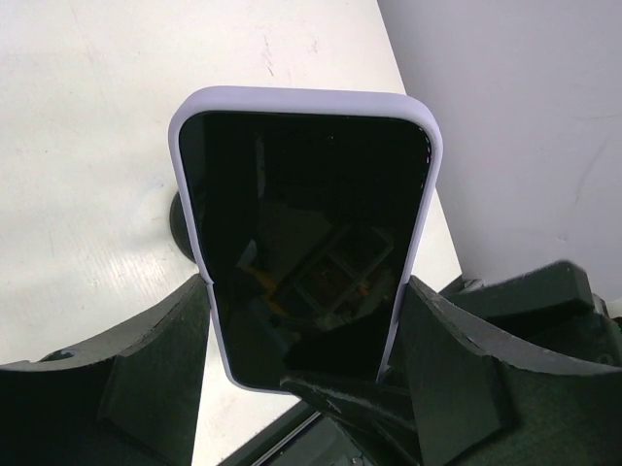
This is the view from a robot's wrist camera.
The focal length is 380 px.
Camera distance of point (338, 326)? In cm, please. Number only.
15.2
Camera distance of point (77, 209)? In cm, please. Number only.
35.3
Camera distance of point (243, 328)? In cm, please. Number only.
15.7
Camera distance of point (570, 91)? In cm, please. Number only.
56.6
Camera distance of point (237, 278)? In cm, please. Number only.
13.9
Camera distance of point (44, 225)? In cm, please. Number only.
33.5
